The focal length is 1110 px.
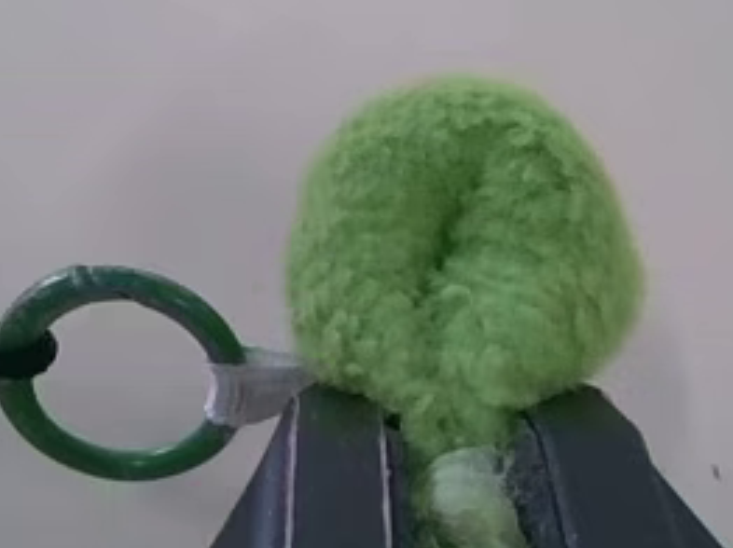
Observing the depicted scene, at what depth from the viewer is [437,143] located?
0.091 meters

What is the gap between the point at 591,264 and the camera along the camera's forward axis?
0.089 m

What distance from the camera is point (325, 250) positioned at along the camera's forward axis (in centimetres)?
9.0

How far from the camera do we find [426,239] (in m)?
0.091

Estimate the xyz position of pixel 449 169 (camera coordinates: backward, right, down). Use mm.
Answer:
(-92, 7, -8)

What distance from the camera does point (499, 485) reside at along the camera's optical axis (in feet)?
0.249

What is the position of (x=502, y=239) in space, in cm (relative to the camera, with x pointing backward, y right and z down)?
(-9.0, 1.1, -0.3)

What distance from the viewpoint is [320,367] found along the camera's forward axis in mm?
88

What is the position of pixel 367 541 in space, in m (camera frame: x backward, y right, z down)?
(-0.067, 0.000, 0.016)

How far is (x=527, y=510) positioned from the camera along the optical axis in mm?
73

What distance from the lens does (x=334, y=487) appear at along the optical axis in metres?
0.073

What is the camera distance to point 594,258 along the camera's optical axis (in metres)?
0.089
